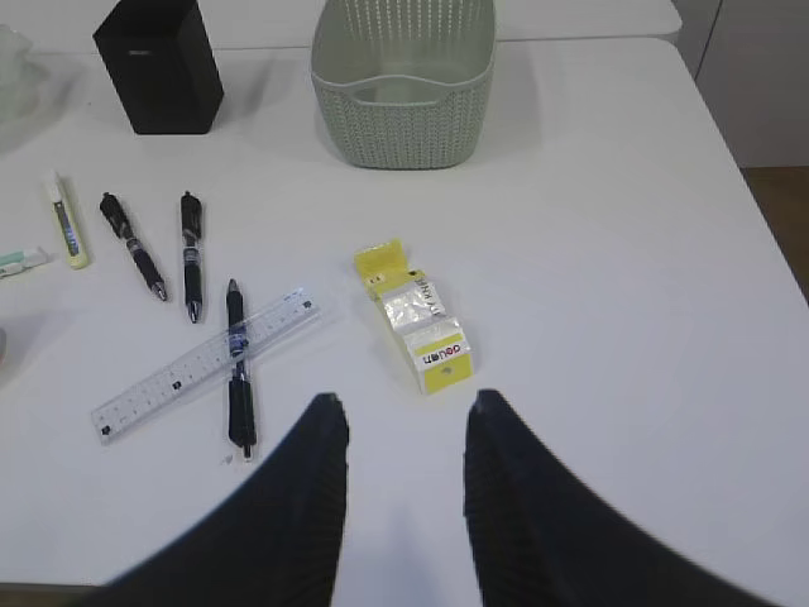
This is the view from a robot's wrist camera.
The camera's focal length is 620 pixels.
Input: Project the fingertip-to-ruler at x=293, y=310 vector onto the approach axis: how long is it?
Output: Roughly 290 mm.
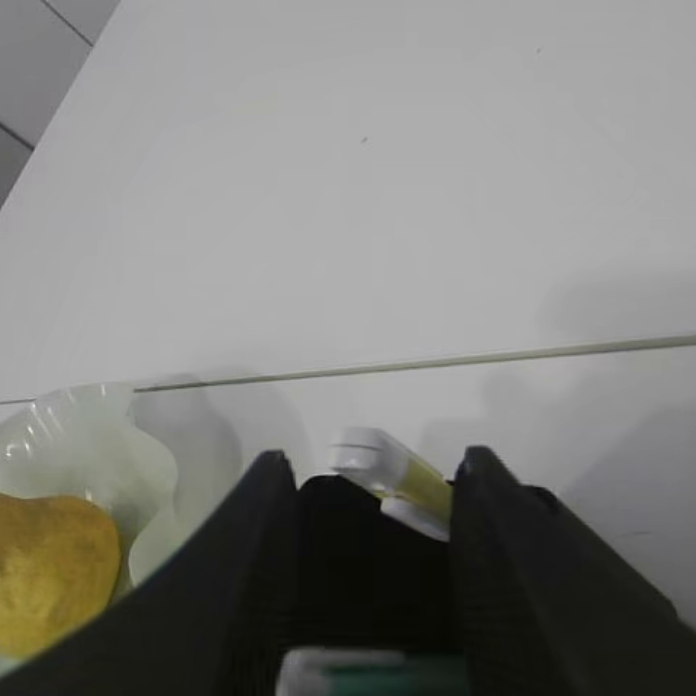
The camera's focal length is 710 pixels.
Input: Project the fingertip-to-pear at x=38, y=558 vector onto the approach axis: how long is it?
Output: Roughly 162 mm.
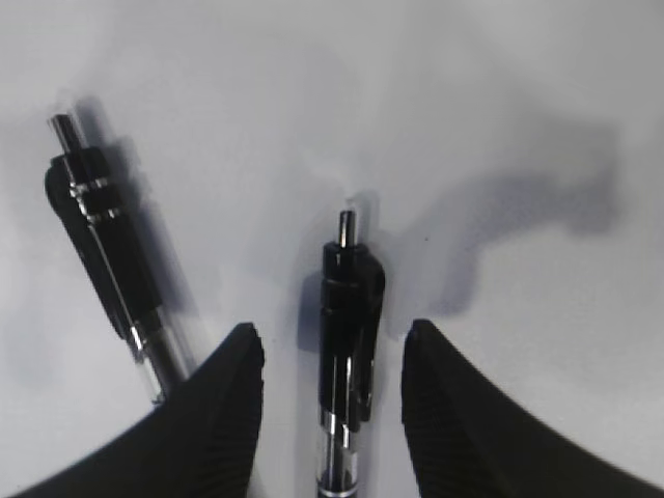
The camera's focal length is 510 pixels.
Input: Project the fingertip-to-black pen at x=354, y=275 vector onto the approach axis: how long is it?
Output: Roughly 9 mm.
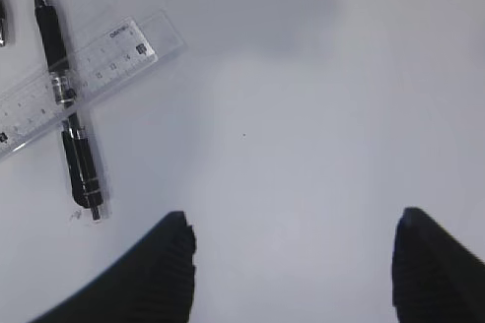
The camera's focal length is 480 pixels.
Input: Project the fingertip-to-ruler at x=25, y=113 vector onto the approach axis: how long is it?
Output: Roughly 172 mm.
